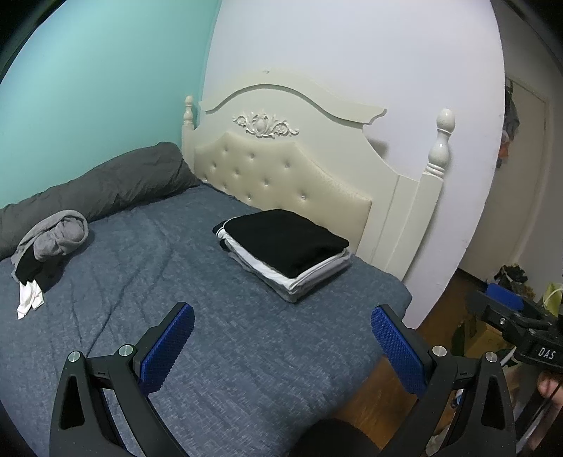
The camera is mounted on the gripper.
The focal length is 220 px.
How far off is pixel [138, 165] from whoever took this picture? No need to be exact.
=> 89 centimetres
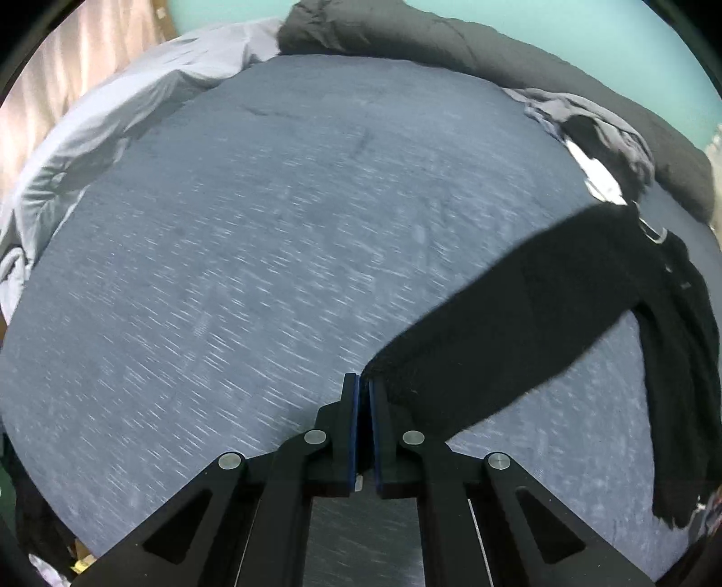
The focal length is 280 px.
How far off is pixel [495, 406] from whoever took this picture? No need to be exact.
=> 17 centimetres
